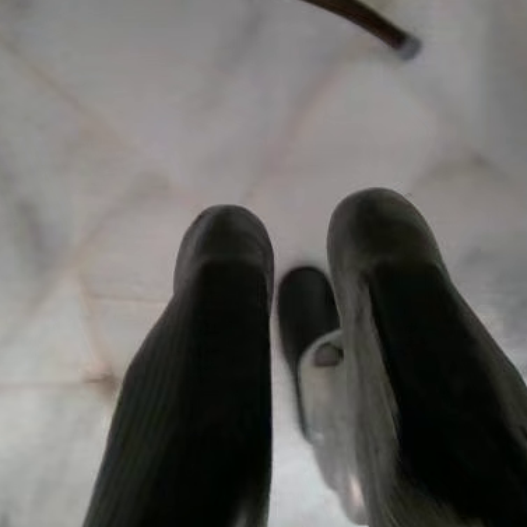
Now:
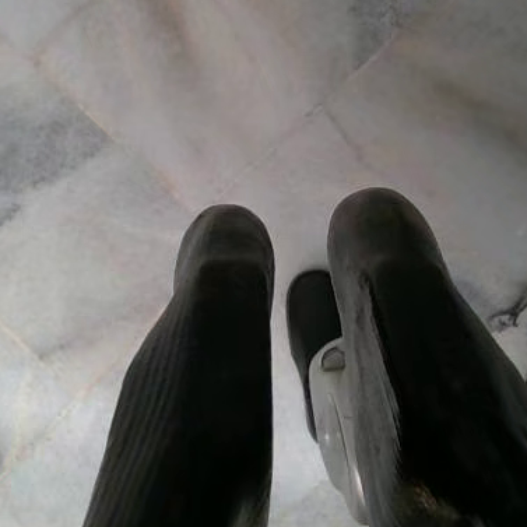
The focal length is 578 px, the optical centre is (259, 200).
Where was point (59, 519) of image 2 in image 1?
out of view
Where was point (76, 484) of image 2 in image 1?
out of view
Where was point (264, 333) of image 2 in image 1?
on the gripper
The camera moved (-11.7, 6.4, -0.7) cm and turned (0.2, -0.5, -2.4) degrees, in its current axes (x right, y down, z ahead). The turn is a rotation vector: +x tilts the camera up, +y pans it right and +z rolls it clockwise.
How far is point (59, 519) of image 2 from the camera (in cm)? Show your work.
Match in image 1: out of view, so can't triangulate
Depth by eye: about 65.7 cm
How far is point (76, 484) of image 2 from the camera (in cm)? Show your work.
Match in image 1: out of view, so can't triangulate
Depth by eye: about 65.4 cm
